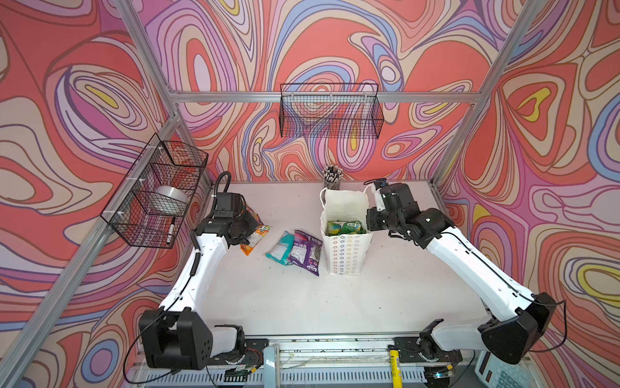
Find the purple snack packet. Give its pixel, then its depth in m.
(306, 249), 0.923 m
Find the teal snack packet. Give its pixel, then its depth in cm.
(282, 253), 93.1 cm
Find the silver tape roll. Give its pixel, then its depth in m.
(166, 199), 0.711 m
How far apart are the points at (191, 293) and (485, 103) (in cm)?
117.1
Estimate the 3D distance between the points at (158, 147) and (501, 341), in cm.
105.0
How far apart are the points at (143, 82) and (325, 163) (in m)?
0.787
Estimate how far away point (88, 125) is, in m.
0.595
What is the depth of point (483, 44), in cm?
82.0
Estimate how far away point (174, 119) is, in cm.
94.4
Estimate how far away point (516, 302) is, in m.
0.409
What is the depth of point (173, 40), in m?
0.792
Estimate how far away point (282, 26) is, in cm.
77.7
